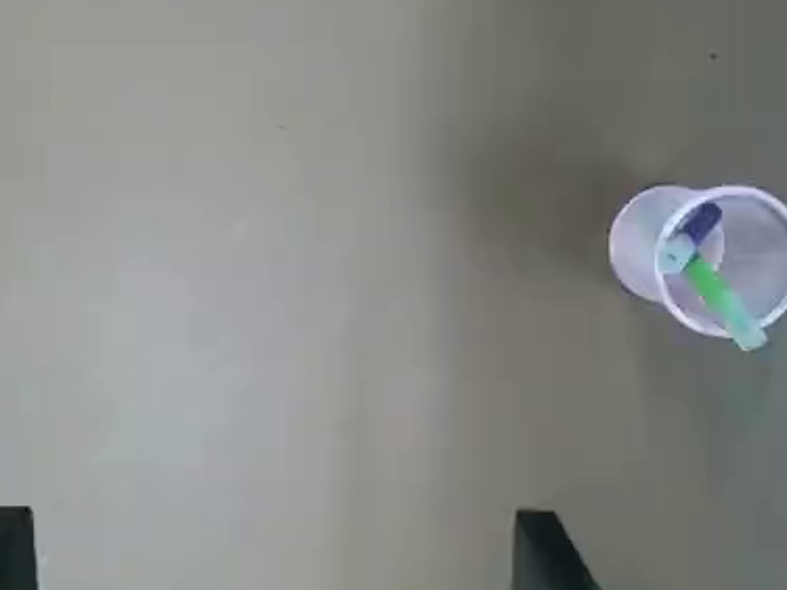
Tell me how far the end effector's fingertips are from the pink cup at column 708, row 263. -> 42.6 centimeters from the fingertips.
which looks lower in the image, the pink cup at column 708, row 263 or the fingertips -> The fingertips are lower in the image.
